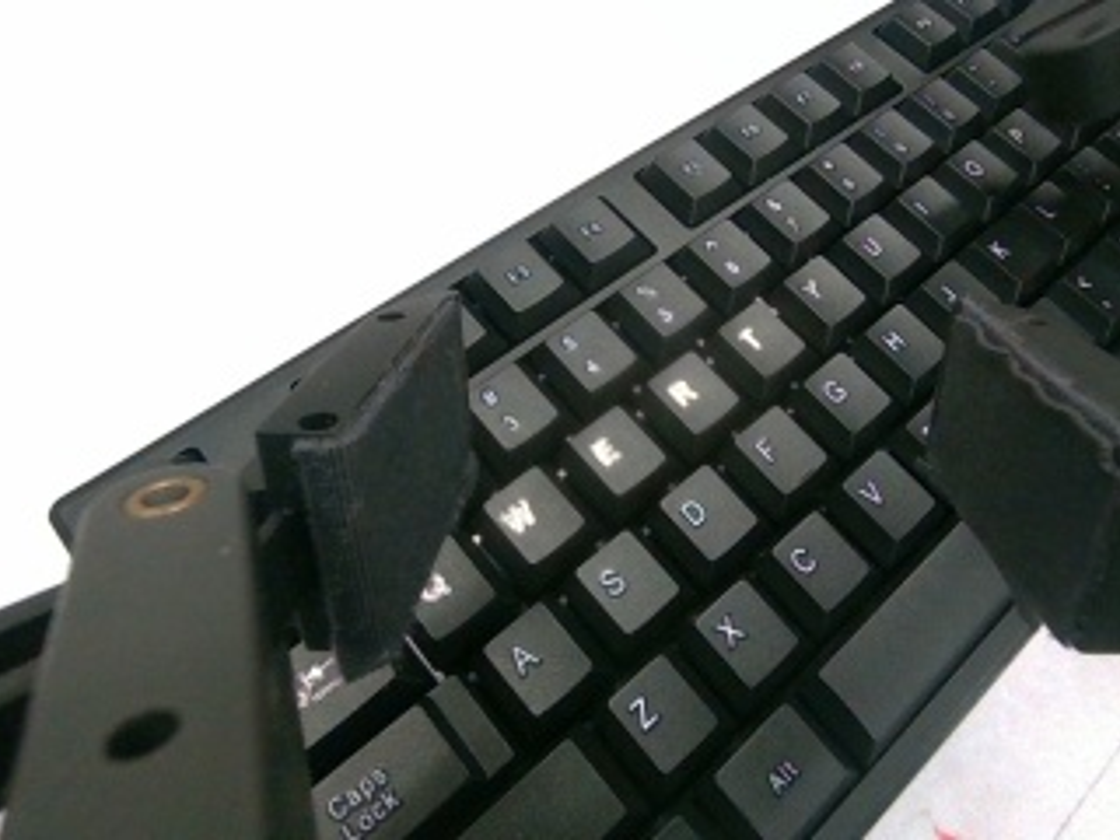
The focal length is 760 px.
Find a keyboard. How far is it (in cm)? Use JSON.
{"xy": [719, 628], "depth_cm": 12.5}
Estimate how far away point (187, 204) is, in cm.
17.5
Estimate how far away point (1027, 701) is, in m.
0.144
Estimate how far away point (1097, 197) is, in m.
0.178
